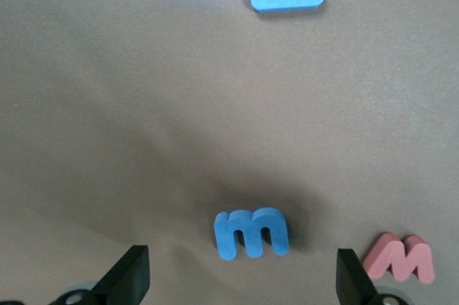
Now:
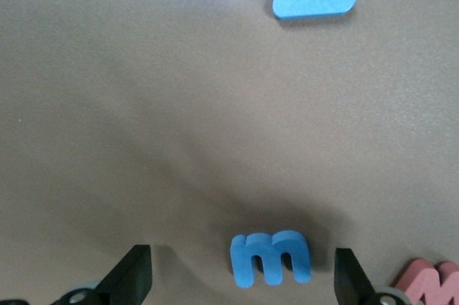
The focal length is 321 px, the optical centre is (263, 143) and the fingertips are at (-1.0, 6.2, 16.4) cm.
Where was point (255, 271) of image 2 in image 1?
[237, 245]
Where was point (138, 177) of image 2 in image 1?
[128, 159]
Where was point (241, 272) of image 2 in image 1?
[224, 246]
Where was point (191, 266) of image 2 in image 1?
[177, 241]
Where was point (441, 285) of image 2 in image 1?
[406, 256]
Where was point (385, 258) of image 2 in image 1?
[357, 232]
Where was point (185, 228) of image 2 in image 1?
[172, 206]
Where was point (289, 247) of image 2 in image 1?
[268, 223]
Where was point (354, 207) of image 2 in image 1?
[328, 185]
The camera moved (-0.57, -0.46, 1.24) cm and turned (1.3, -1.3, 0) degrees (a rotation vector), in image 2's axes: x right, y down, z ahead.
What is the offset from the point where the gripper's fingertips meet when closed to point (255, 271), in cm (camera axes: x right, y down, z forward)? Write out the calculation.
Match in image 1: (237, 245)
Lens distortion: small
Corrected for the turn = (237, 245) rotated by (-1.3, 1.3, 0) degrees = (244, 253)
Disparity in y = 253 - 271 = -18 px
Pixels from centre = 253 - 143 = 110 px
Depth = (focal length * move down - pixels from centre * move ahead) / disparity = (321 * (-0.46) - 110 * 1.24) / (-18) = (-147.66 - 136.4) / (-18) = -284.06 / (-18) = 15.8 cm
Right of the camera = (x - centre x) * depth / focal length = (255 - 263) * 15.8 / 321 = -0.4 cm
Down from the camera = (y - centre y) * depth / focal length = (271 - 143) * 15.8 / 321 = 6.3 cm
From the fingertips = (right, down, depth) - fingertips = (-0.4, 6.3, 15.8) - (-1.0, 6.2, 16.4) = (0.6, 0.1, -0.6) cm
Would the fingertips close on that exact spot? yes
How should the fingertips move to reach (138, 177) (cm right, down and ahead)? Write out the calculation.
Match in image 1: (128, 159)
Lens distortion: small, but the shift is too small to rely on once the turn is undone
Depth ≈ 14.7 cm
Right of the camera = (x - centre x) * depth / focal length = (138 - 263) * 14.7 / 321 = -5.7 cm
Down from the camera = (y - centre y) * depth / focal length = (177 - 143) * 14.7 / 321 = 1.6 cm
From the fingertips = (right, down, depth) - fingertips = (-5.7, 1.6, 14.7) - (-1.0, 6.2, 16.4) = (-4.7, -4.6, -1.7) cm
Would the fingertips close on that exact spot? no
